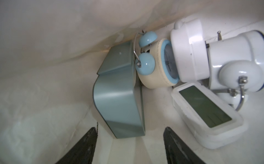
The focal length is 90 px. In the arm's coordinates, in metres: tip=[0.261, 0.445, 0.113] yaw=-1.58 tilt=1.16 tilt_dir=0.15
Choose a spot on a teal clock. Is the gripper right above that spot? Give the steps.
Teal clock: at (118, 99)
Going straight down, the gripper lands at: (143, 141)
Error right in the image ≈ -0.004 m
Error up in the image ≈ 0.024 m
Image right, in the arm's axes = (cos(yaw), sin(yaw)) = (cos(-1.58), sin(-1.58)) = (-0.009, -1.000)
Image up, in the arm's axes = (-sin(yaw), cos(yaw)) = (1.000, -0.009)
Move = error right · image right + error up · image up = -0.004 · (-0.009, -1.000) + 0.024 · (1.000, -0.009) = (0.024, 0.004) m
Goal = tip + move = (0.261, 0.445) + (0.024, 0.004) = (0.285, 0.449) m
Length of the move = √(0.024² + 0.004²) = 0.024 m
Lined up (within 0.02 m)? 0.024 ≥ 0.02, so no
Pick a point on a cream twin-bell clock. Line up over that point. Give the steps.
Cream twin-bell clock: at (155, 73)
Going straight down, the gripper lands at: (143, 141)
Error right in the image ≈ 0.035 m
Error up in the image ≈ 0.083 m
Image right, in the arm's axes = (cos(yaw), sin(yaw)) = (cos(-1.58), sin(-1.58)) = (-0.009, -1.000)
Image up, in the arm's axes = (-sin(yaw), cos(yaw)) = (1.000, -0.009)
Move = error right · image right + error up · image up = 0.035 · (-0.009, -1.000) + 0.083 · (1.000, -0.009) = (0.083, -0.036) m
Goal = tip + move = (0.261, 0.445) + (0.083, -0.036) = (0.344, 0.409) m
Length of the move = √(0.083² + (-0.036)²) = 0.090 m
Lined up to begin with (within 0.02 m)? 0.090 ≥ 0.02, so no
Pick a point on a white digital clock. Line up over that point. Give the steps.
White digital clock: at (204, 112)
Going straight down, the gripper lands at: (143, 141)
Error right in the image ≈ 0.086 m
Error up in the image ≈ 0.027 m
Image right, in the arm's axes = (cos(yaw), sin(yaw)) = (cos(-1.58), sin(-1.58)) = (-0.009, -1.000)
Image up, in the arm's axes = (-sin(yaw), cos(yaw)) = (1.000, -0.009)
Move = error right · image right + error up · image up = 0.086 · (-0.009, -1.000) + 0.027 · (1.000, -0.009) = (0.026, -0.086) m
Goal = tip + move = (0.261, 0.445) + (0.026, -0.086) = (0.287, 0.359) m
Length of the move = √(0.026² + (-0.086)²) = 0.090 m
Lined up to begin with (within 0.02 m)? 0.090 ≥ 0.02, so no
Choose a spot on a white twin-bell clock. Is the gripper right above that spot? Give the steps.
White twin-bell clock: at (223, 59)
Going straight down, the gripper lands at: (143, 141)
Error right in the image ≈ 0.125 m
Error up in the image ≈ 0.081 m
Image right, in the arm's axes = (cos(yaw), sin(yaw)) = (cos(-1.58), sin(-1.58)) = (-0.009, -1.000)
Image up, in the arm's axes = (-sin(yaw), cos(yaw)) = (1.000, -0.009)
Move = error right · image right + error up · image up = 0.125 · (-0.009, -1.000) + 0.081 · (1.000, -0.009) = (0.080, -0.126) m
Goal = tip + move = (0.261, 0.445) + (0.080, -0.126) = (0.341, 0.319) m
Length of the move = √(0.080² + (-0.126)²) = 0.149 m
Lined up (within 0.02 m)? 0.149 ≥ 0.02, so no
